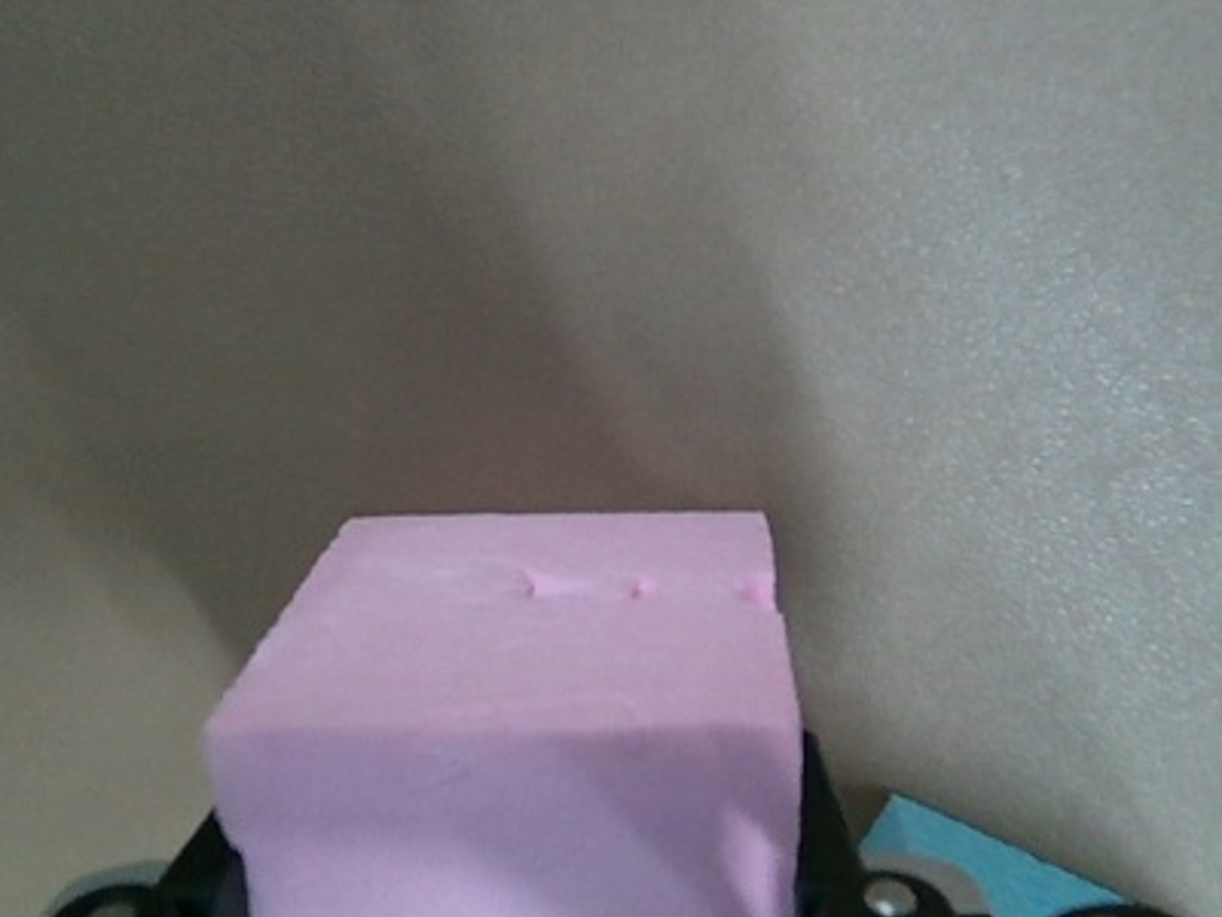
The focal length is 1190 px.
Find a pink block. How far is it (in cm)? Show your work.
Position in the image: (505, 744)
Endpoints: (218, 796), (798, 796)
Size in the image = 798 - 218 = 580 px
Physical size ≈ 5.9 cm
Depth = focal length × physical size / size in the image = 1190 × 5.9 / 580 = 12.1 cm
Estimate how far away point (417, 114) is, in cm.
16.2
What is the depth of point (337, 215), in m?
0.166
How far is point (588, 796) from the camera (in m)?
0.119
